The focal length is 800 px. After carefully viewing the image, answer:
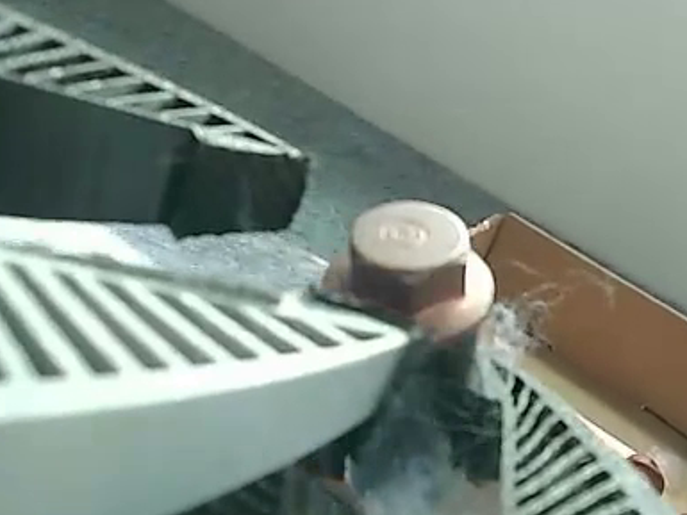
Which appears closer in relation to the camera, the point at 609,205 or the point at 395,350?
the point at 395,350

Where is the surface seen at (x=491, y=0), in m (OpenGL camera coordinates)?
(0.087, 0.152, -0.462)

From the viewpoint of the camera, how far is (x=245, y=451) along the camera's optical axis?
68 millimetres

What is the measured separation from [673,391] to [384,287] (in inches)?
11.74

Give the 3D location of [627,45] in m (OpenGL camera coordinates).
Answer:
(0.156, 0.117, -0.424)

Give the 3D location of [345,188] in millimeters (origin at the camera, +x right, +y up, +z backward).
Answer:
(1, 39, -459)

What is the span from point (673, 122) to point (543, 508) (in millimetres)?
386

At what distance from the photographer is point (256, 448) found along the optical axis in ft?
0.23

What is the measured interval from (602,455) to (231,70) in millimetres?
489

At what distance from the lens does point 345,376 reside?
0.256 ft

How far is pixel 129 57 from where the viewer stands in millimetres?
517

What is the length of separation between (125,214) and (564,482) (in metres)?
0.06

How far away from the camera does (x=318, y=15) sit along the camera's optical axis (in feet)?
1.77

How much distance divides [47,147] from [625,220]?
41.6 centimetres

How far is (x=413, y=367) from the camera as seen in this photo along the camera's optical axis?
100 millimetres

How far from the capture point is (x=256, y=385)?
0.217ft

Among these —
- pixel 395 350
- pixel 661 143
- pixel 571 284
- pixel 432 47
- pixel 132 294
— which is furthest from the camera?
pixel 432 47

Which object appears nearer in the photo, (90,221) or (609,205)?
(90,221)

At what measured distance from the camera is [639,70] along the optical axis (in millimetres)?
425

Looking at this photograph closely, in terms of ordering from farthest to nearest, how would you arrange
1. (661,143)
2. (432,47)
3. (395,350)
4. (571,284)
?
(432,47), (661,143), (571,284), (395,350)

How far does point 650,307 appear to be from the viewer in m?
0.34

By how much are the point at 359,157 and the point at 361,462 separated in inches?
15.56

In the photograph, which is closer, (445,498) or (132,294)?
(132,294)
